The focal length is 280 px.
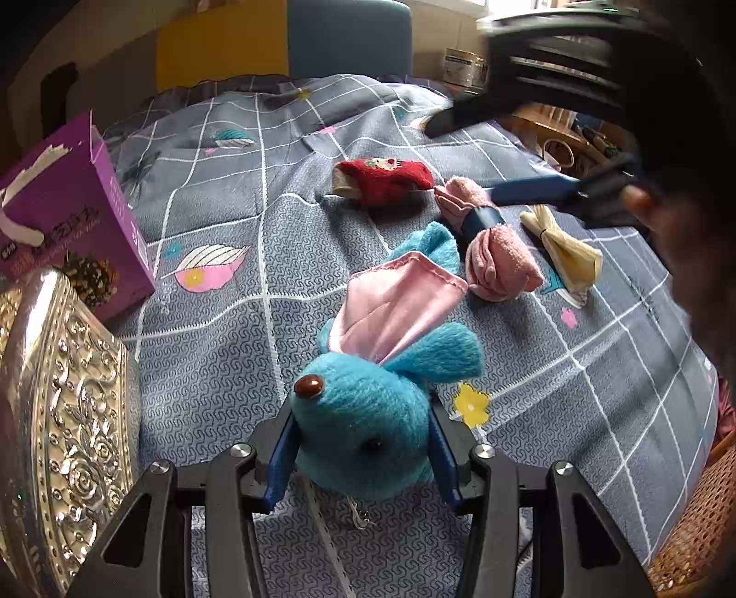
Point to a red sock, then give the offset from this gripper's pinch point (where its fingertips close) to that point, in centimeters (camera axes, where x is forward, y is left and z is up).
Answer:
(382, 182), offset (9.6, -1.9, 15.6)

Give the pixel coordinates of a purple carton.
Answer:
(69,221)

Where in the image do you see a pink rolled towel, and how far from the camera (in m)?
[497,249], 0.185 m

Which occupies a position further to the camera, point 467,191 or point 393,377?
point 467,191

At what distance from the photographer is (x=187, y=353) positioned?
155mm

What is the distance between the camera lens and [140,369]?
0.144 meters

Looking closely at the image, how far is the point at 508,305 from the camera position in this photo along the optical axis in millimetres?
199

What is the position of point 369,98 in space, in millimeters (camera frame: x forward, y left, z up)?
(372, -14, 379)

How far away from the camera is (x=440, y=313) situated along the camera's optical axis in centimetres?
12.1

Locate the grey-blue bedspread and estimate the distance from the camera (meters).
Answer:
(221,350), 0.155 meters

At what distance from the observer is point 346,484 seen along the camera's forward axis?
9.5 cm

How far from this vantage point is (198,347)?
15.6cm

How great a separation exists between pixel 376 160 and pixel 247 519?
0.879ft

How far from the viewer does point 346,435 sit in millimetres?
89

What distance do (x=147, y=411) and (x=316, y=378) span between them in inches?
4.97

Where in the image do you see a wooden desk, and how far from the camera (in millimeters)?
[552, 134], 621 millimeters

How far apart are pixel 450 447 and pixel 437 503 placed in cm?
6.9

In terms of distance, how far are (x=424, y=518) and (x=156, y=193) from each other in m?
0.410

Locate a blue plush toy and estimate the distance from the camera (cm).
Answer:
[368,414], 8.9 cm

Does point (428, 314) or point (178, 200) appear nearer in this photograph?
point (428, 314)

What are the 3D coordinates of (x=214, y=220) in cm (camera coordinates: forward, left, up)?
(22.6, 13.8, 9.4)

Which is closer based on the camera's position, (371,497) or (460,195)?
(371,497)

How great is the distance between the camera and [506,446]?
0.453 feet
